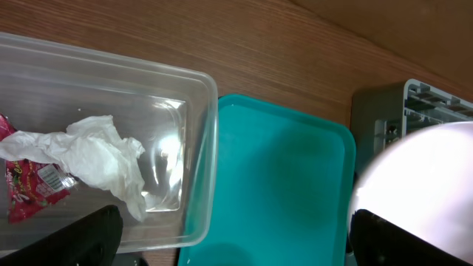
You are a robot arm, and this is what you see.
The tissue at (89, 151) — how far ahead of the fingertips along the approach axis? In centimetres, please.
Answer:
~15.2 cm.
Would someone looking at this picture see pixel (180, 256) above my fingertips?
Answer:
No.
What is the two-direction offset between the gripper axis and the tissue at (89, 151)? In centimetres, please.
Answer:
Left by 15.9 cm, down by 5.8 cm.
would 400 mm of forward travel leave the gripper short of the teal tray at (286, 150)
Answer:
No.
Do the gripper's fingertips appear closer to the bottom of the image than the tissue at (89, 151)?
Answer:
Yes.
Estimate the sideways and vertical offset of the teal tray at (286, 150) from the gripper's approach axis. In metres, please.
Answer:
Right by 0.085 m, down by 0.138 m.
